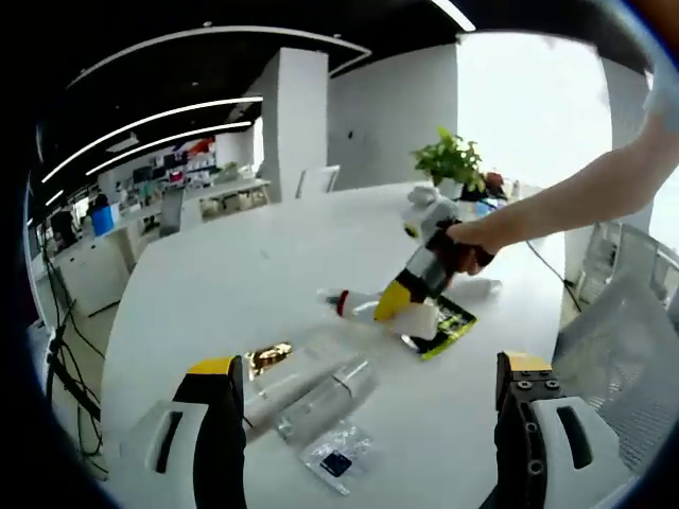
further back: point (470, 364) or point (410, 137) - Point (410, 137).
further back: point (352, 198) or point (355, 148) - Point (355, 148).
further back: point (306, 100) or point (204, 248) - Point (306, 100).
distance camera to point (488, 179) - 1.23 m.
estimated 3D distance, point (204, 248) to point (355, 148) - 2.80 m.
